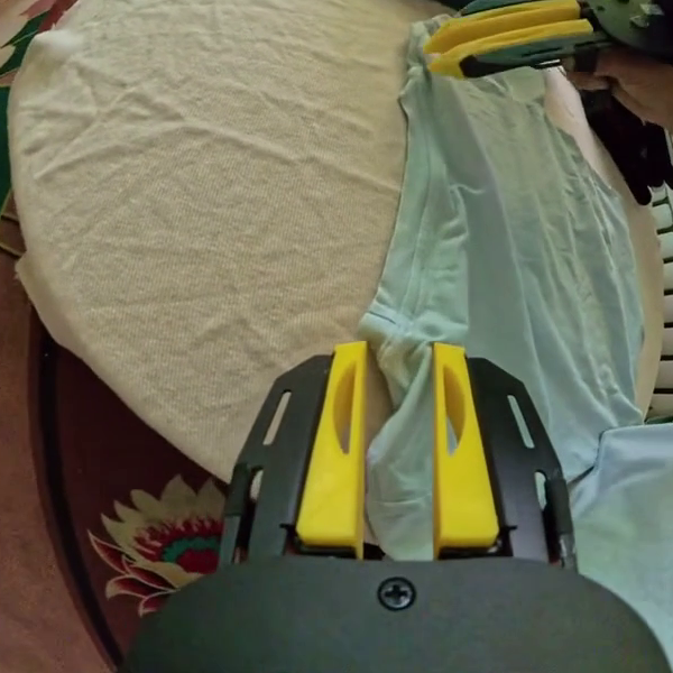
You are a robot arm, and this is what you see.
Given point (509, 467) and point (141, 407), the farther one from the lens is point (141, 407).
Point (141, 407) and point (454, 138) are 29 cm apart.
The camera depth at point (181, 168) is 15 cm.
Looking at point (477, 514) and point (454, 138), what sits nearer the lens is point (477, 514).
